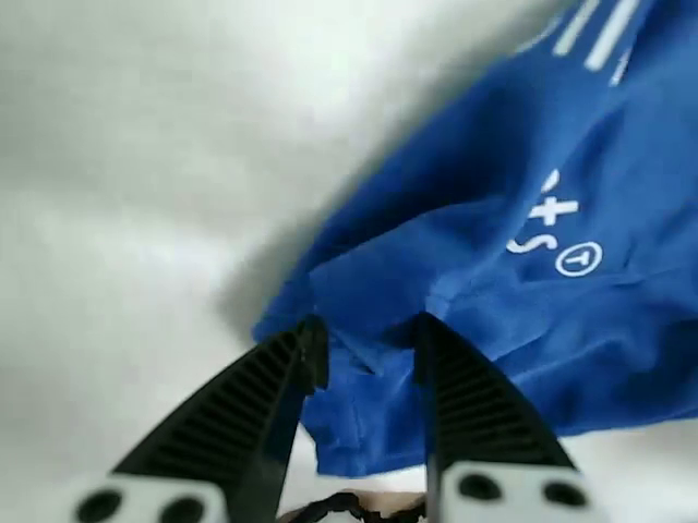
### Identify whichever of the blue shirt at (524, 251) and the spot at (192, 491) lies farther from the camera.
The blue shirt at (524, 251), it's more distant.

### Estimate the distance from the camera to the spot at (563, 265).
Around 13.5 cm.

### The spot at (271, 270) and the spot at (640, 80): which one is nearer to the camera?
Going with the spot at (640, 80).

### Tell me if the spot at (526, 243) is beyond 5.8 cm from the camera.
yep

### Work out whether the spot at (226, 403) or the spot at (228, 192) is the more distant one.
I think the spot at (228, 192).

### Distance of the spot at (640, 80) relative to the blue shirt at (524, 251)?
About 4.7 cm.

